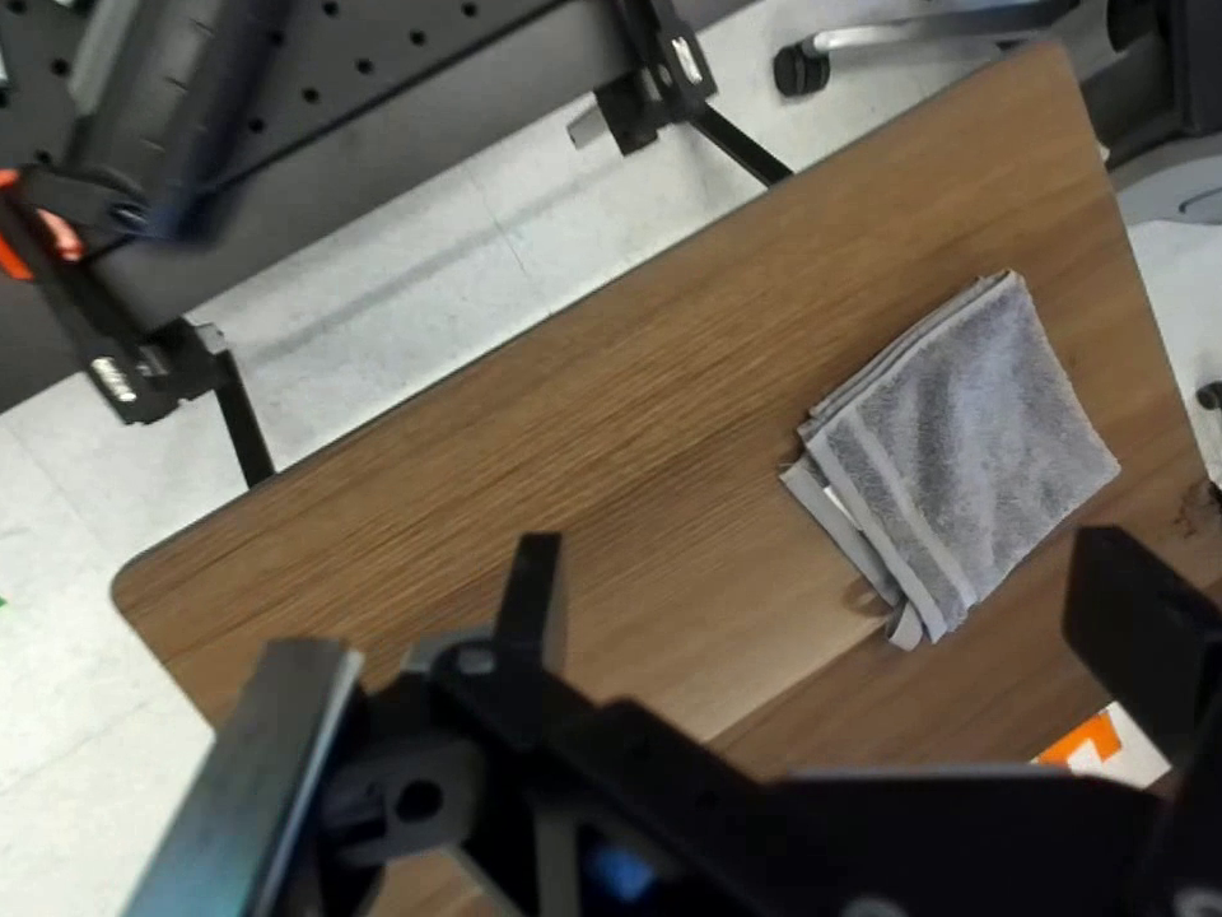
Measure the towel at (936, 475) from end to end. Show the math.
Actual span ≈ 19.5 cm
Opposite edges: (837, 543), (1070, 385)
Span in pixels = √((1070 - 837)² + (543 - 385)²) = 282 px
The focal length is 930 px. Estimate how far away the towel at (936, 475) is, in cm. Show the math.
Depth = focal length · actual span / span in pixels = 930 · 19.5 / 282 = 64.3 cm
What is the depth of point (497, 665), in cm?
11.3
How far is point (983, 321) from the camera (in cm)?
60.9
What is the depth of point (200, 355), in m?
0.453
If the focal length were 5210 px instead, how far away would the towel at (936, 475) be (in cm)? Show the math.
Depth = focal length · actual span / span in pixels = 5210 · 19.5 / 282 = 360.3 cm
